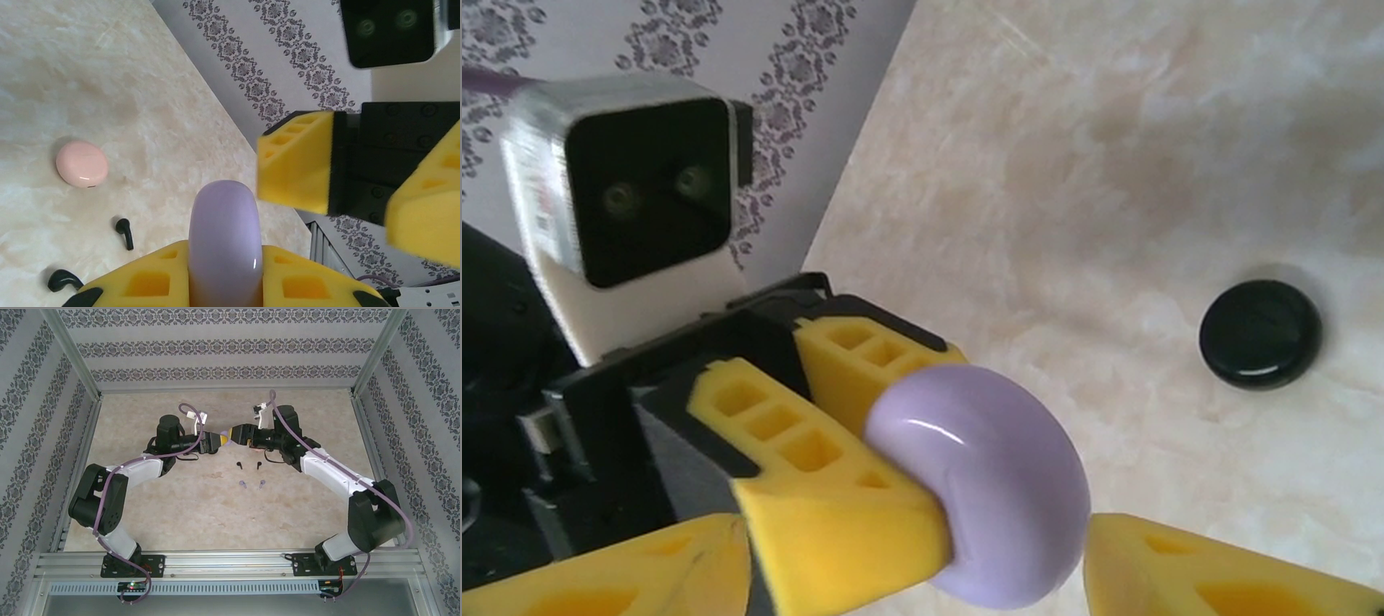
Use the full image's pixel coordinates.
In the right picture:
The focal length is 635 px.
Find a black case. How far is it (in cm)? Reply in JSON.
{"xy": [1260, 333], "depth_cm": 26.4}
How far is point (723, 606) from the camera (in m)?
0.084
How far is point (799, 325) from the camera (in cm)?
16.3
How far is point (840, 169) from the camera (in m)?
0.764
